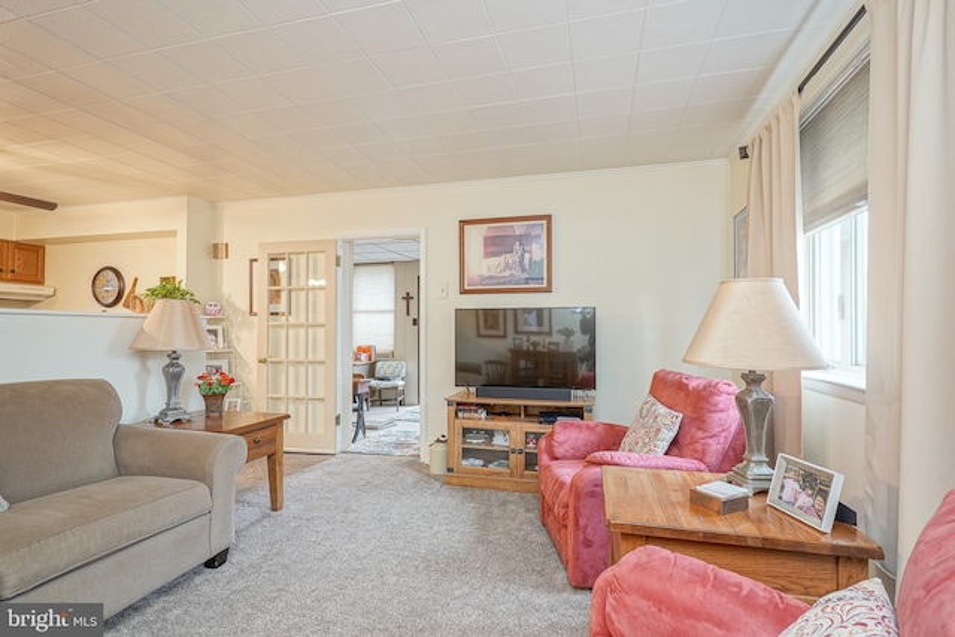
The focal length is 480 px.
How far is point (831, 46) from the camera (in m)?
1.998
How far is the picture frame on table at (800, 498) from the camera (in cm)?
149.1
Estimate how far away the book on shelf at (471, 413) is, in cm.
371.9
